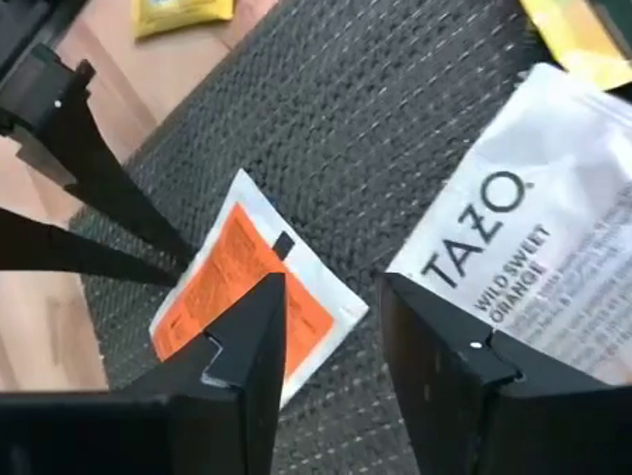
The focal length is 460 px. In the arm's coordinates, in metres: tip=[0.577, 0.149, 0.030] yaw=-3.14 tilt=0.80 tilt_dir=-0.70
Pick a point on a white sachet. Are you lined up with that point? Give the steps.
White sachet: pixel (580, 250)
Spot straight below the gripper: (388, 294)
Gap right in the picture: about 0.047 m
Gap up in the picture: about 0.011 m
Picture right, in the arm's axes = (cos(yaw), sin(yaw)) = (cos(-3.14), sin(-3.14)) = (-1.000, -0.002)
Picture up, in the arm's axes = (-sin(yaw), cos(yaw)) = (0.002, -1.000)
Move = gap right * picture right + gap up * picture up = 0.047 * (-1.000, -0.002) + 0.011 * (0.002, -1.000) = (-0.047, -0.011) m
New position = tip + move = (0.577, 0.149) + (-0.047, -0.011) = (0.530, 0.138) m
Length of the move = sqrt((-0.047)^2 + (-0.011)^2) = 0.048 m
Lined up (within 0.02 m)? 0.048 >= 0.02, so no
